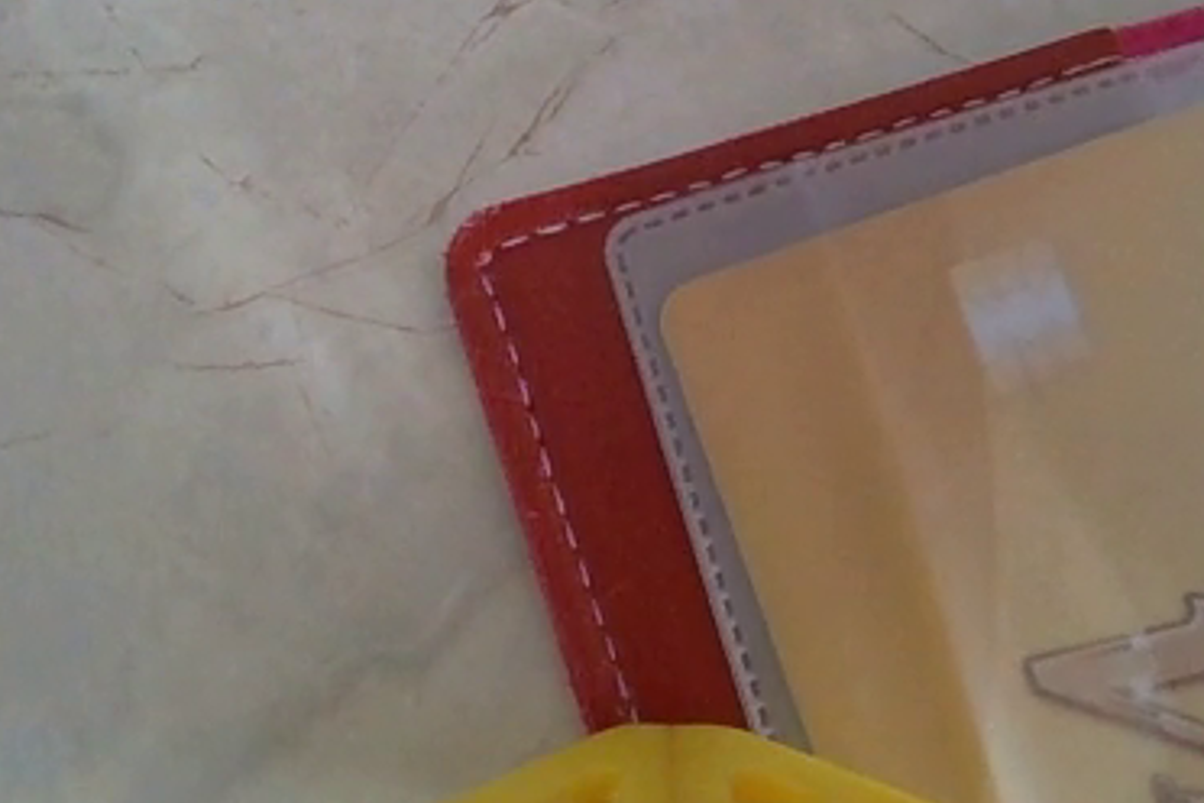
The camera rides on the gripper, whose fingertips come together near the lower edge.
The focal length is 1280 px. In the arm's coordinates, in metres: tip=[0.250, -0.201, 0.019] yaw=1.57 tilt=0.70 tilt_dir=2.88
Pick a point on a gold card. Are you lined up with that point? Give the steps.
Gold card: pixel (1105, 542)
Where the gripper would land if lowered vertically: (660, 789)
Error right in the image ≈ 0.033 m
Error up in the image ≈ 0.018 m
Image right, in the arm's axes = (cos(yaw), sin(yaw)) = (cos(1.57), sin(1.57)) = (0.001, 1.000)
Image up, in the arm's axes = (-sin(yaw), cos(yaw)) = (-1.000, 0.001)
Move = error right × image right + error up × image up = 0.033 × (0.001, 1.000) + 0.018 × (-1.000, 0.001) = (-0.018, 0.033) m
Goal = tip + move = (0.250, -0.201) + (-0.018, 0.033) = (0.232, -0.168) m
Length of the move = √((-0.018)² + 0.033²) = 0.038 m
Lined up (within 0.02 m)? 0.038 ≥ 0.02, so no
